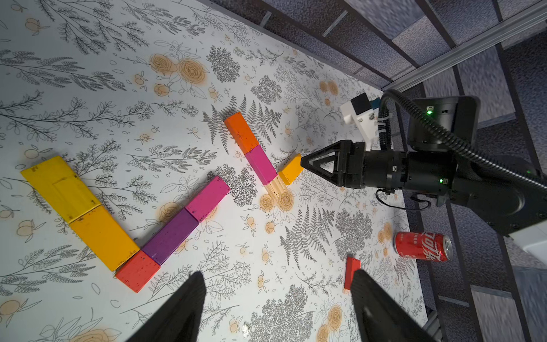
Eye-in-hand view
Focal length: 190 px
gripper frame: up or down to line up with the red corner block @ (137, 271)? down
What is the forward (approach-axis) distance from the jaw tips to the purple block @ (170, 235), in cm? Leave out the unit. 11.2
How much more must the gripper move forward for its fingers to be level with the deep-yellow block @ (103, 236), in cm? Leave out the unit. 8.6
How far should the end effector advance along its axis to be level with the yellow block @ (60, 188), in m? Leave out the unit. 0.098
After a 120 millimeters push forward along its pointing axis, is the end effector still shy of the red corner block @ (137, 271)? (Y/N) N.
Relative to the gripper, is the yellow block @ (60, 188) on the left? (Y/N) Y.
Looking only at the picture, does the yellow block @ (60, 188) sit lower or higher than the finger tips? Higher.
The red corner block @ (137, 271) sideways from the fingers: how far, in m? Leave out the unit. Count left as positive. +0.151
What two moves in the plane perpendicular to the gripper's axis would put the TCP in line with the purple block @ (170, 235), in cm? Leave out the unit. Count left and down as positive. +12.8, +8.3
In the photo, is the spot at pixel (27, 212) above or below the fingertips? Above.
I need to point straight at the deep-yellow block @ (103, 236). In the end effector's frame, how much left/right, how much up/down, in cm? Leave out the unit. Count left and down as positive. +17.9, +5.9
